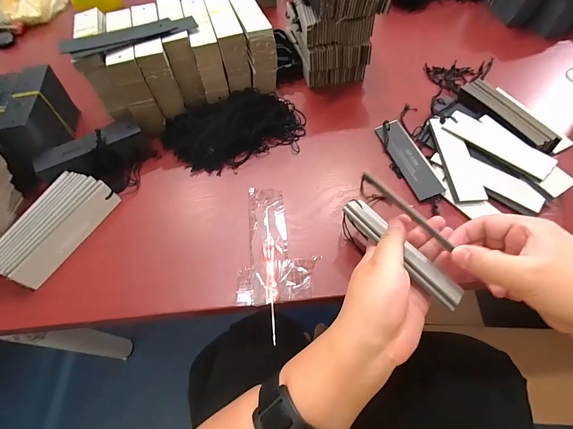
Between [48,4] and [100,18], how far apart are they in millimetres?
397

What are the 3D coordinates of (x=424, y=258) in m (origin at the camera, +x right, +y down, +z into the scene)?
(0.127, 0.041, 0.276)

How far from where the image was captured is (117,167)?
40.2 cm

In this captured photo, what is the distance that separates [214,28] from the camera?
1.258 ft

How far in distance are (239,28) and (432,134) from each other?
0.935 feet

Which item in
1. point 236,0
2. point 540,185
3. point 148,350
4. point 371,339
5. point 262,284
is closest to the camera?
point 371,339

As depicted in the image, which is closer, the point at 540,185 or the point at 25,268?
the point at 25,268

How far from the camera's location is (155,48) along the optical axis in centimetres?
35.9

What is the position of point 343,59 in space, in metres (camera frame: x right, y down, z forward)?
(0.085, -0.229, 0.442)

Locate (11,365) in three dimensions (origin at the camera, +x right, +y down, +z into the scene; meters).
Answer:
(-0.932, 0.512, 1.014)

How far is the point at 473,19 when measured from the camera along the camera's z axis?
600 mm

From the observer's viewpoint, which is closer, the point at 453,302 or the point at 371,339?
the point at 371,339

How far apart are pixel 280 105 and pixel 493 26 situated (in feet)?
1.583

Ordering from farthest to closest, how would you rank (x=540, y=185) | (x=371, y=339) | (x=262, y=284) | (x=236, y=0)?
1. (x=236, y=0)
2. (x=540, y=185)
3. (x=262, y=284)
4. (x=371, y=339)

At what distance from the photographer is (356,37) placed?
1.352 ft

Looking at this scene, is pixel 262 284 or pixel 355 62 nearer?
pixel 262 284

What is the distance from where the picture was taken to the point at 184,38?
378 mm

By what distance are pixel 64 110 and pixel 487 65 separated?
0.661 metres

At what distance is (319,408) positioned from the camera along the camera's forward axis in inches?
8.63

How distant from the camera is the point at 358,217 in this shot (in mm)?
285

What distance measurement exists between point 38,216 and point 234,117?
24.7 centimetres

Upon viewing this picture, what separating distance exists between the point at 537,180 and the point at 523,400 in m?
0.266

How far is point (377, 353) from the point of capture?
0.220 m
